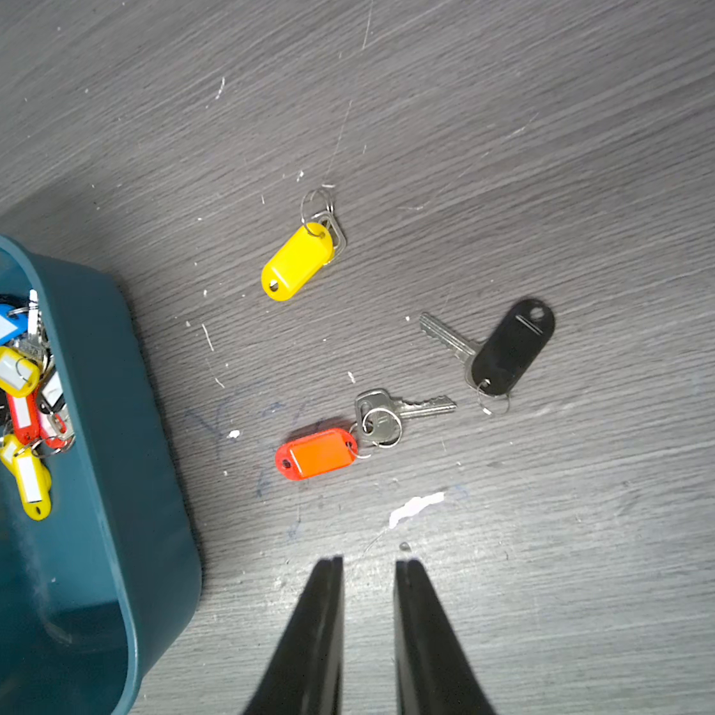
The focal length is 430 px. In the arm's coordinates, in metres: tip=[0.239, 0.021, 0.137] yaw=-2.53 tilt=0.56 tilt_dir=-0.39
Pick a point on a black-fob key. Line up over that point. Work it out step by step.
Black-fob key: pixel (520, 335)
Going straight down, the gripper lands at: (466, 440)
Gap right in the image ≈ 0.025 m
Gap up in the image ≈ 0.050 m
Image right, in the arm's axes = (cos(yaw), sin(yaw)) = (cos(-2.53), sin(-2.53)) = (-0.819, -0.574)
Image up, in the arm's axes = (-sin(yaw), cos(yaw)) = (0.574, -0.819)
Move = gap right × image right + gap up × image up = 0.025 × (-0.819, -0.574) + 0.050 × (0.574, -0.819) = (0.008, -0.055) m
Target = tip + move = (0.239, 0.021) + (0.008, -0.055) = (0.247, -0.034) m
Length of the move = √(0.008² + (-0.055)²) = 0.056 m
Lined up before the move (within 0.02 m)? 0.056 ≥ 0.02, so no
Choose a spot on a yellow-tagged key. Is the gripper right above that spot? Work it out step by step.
Yellow-tagged key: pixel (17, 455)
Going straight down, the gripper lands at: (466, 440)
Gap right in the image ≈ -0.298 m
Gap up in the image ≈ -0.029 m
Image right, in the arm's axes = (cos(yaw), sin(yaw)) = (cos(-2.53), sin(-2.53)) = (-0.819, -0.574)
Image up, in the arm's axes = (-sin(yaw), cos(yaw)) = (0.574, -0.819)
Move = gap right × image right + gap up × image up = -0.298 × (-0.819, -0.574) + (-0.029) × (0.574, -0.819) = (0.227, 0.195) m
Target = tip + move = (0.239, 0.021) + (0.227, 0.195) = (0.466, 0.216) m
Length of the move = √(0.227² + 0.195²) = 0.299 m
Lined up (within 0.02 m)? 0.299 ≥ 0.02, so no
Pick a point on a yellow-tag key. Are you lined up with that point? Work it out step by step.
Yellow-tag key: pixel (315, 242)
Going straight down, the gripper lands at: (466, 440)
Gap right in the image ≈ -0.080 m
Gap up in the image ≈ 0.095 m
Image right, in the arm's axes = (cos(yaw), sin(yaw)) = (cos(-2.53), sin(-2.53)) = (-0.819, -0.574)
Image up, in the arm's axes = (-sin(yaw), cos(yaw)) = (0.574, -0.819)
Move = gap right × image right + gap up × image up = -0.080 × (-0.819, -0.574) + 0.095 × (0.574, -0.819) = (0.120, -0.032) m
Target = tip + move = (0.239, 0.021) + (0.120, -0.032) = (0.359, -0.011) m
Length of the move = √(0.120² + (-0.032)²) = 0.124 m
Lined up (within 0.02 m)? 0.124 ≥ 0.02, so no
